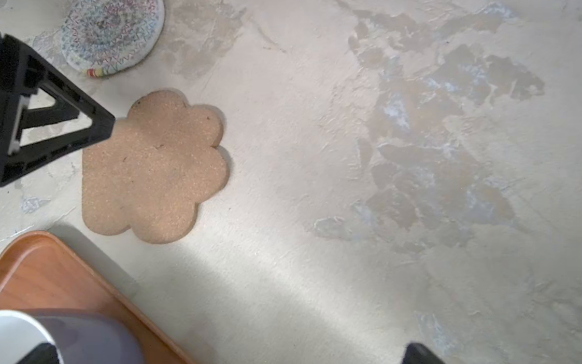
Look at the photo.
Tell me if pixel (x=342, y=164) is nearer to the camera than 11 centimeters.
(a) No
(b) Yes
(a) No
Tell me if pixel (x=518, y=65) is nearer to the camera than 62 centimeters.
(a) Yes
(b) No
(a) Yes
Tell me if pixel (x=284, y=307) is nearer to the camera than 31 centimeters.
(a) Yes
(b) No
(a) Yes
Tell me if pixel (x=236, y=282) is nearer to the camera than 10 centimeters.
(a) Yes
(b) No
(b) No
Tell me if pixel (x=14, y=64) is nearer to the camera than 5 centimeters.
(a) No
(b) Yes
(a) No
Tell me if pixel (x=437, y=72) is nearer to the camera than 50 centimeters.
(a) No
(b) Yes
(b) Yes
